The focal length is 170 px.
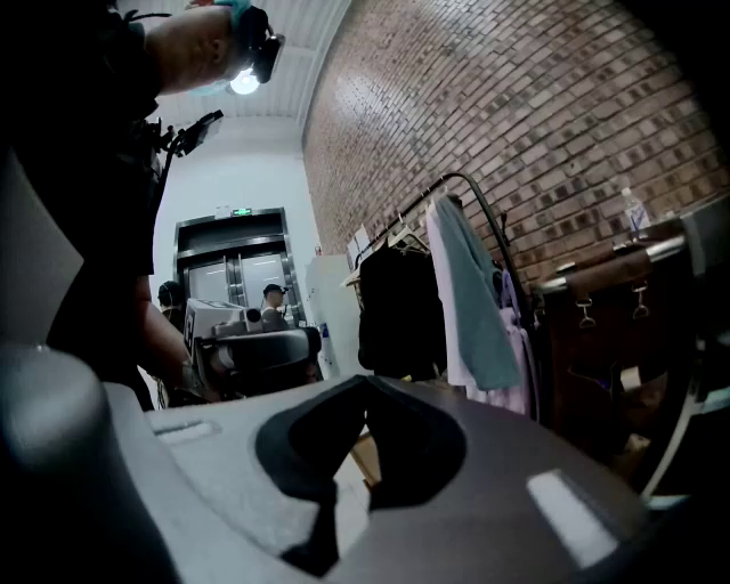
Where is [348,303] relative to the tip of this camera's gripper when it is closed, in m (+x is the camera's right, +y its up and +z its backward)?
(-0.194, -0.075, -1.697)

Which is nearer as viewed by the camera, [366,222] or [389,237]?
[389,237]

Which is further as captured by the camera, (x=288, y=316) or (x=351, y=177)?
(x=288, y=316)

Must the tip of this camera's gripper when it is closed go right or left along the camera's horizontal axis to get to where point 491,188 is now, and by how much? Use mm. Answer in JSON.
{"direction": "right", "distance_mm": 548}

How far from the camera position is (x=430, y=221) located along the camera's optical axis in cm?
45.9

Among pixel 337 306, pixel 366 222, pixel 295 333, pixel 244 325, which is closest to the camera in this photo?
pixel 295 333

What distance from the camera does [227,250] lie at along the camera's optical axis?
2.199m

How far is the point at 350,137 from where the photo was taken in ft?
4.580

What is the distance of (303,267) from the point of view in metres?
2.616

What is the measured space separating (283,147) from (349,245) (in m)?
3.121

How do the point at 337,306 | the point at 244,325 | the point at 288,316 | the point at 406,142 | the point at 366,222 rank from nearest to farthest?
the point at 244,325 < the point at 406,142 < the point at 366,222 < the point at 337,306 < the point at 288,316

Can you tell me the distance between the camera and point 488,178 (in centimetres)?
57.9

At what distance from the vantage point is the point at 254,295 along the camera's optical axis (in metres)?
2.356

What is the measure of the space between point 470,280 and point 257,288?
2.814 m

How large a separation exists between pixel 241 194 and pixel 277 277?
1.662 metres

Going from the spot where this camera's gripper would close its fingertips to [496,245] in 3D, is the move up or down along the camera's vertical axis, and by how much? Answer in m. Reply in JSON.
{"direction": "up", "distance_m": 0.257}

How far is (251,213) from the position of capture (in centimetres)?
236.0

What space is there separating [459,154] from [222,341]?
1.070 m

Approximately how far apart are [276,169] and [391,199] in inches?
117.36

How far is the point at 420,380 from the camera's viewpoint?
731 millimetres

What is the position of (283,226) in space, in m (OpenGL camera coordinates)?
(-1.385, 1.082, -2.566)

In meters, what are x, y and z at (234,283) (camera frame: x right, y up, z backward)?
(-2.037, 0.131, -2.244)

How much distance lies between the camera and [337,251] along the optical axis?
2239mm

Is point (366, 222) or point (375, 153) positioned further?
point (366, 222)

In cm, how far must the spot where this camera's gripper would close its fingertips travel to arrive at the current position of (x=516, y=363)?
39.0

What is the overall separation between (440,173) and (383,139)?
0.648 meters

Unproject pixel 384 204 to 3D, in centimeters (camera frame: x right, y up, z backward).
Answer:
(13.4, 67.1, -123.1)
